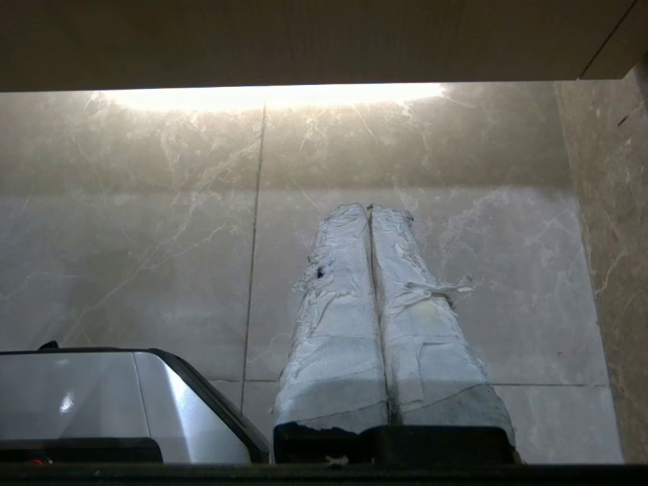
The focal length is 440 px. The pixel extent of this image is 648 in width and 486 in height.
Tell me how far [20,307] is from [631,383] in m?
0.944

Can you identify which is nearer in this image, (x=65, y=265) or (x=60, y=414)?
(x=60, y=414)

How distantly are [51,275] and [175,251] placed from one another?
21.7 centimetres

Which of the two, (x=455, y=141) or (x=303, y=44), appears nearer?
(x=303, y=44)

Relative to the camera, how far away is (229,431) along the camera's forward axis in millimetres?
448

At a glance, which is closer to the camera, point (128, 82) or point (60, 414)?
point (60, 414)

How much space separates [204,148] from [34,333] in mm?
419

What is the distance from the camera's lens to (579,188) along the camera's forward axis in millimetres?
713

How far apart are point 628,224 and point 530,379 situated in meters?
0.258

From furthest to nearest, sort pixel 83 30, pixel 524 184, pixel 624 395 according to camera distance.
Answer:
pixel 524 184 > pixel 624 395 > pixel 83 30

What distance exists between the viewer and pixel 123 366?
1.473ft

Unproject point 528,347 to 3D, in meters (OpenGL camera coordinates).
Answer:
(0.306, -0.156, -0.642)

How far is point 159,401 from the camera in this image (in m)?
0.439

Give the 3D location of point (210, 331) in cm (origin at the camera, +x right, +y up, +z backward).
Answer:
(-18.0, -14.0, -68.6)

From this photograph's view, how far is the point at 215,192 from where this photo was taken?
76.3 cm

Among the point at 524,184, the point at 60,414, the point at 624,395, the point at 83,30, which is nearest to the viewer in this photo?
the point at 60,414

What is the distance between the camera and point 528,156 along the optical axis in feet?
2.474

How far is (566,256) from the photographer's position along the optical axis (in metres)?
0.687

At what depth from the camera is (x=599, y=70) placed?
1.828 feet

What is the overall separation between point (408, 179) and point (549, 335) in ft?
1.091

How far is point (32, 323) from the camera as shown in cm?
71.6

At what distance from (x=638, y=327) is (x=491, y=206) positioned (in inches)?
10.68

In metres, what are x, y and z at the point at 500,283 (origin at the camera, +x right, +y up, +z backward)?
(0.278, -0.064, -0.678)
